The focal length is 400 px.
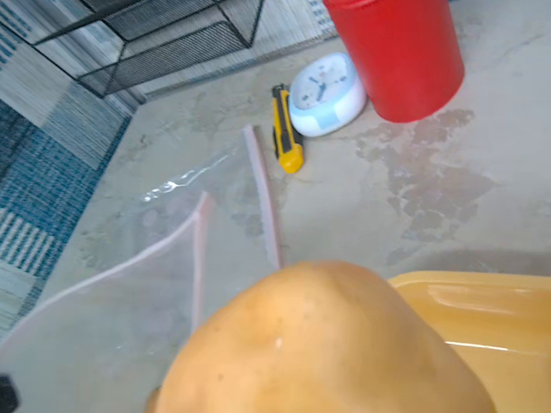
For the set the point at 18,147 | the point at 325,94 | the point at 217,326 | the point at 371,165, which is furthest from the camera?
the point at 18,147

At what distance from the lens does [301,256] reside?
421 mm

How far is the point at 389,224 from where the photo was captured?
379 millimetres

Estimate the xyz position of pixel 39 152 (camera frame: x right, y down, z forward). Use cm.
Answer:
(-39.2, -8.2, 76.3)

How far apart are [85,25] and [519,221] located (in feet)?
2.324

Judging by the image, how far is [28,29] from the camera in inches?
30.27

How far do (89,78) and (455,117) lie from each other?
57.0 cm

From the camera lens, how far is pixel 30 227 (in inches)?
28.98

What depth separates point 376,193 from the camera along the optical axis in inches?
16.13

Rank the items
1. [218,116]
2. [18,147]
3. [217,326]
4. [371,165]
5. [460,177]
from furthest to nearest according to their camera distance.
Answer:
[18,147] → [218,116] → [371,165] → [460,177] → [217,326]

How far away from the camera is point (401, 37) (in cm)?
37.0

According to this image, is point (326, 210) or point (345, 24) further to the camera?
point (326, 210)

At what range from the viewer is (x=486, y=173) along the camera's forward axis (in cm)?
35.0

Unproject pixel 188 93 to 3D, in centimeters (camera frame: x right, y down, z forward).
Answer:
(-14.8, -18.6, 77.6)

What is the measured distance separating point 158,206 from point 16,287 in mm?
285

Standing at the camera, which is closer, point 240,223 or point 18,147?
point 240,223

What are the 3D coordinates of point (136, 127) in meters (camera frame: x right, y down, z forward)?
(-0.251, -0.133, 0.815)

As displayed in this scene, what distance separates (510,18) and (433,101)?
13.6cm

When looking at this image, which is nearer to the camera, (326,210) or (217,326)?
(217,326)

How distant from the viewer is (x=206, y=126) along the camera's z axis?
680 millimetres

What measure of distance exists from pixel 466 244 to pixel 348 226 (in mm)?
123

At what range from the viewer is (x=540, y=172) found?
0.321 meters

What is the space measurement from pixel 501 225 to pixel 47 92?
77.0cm
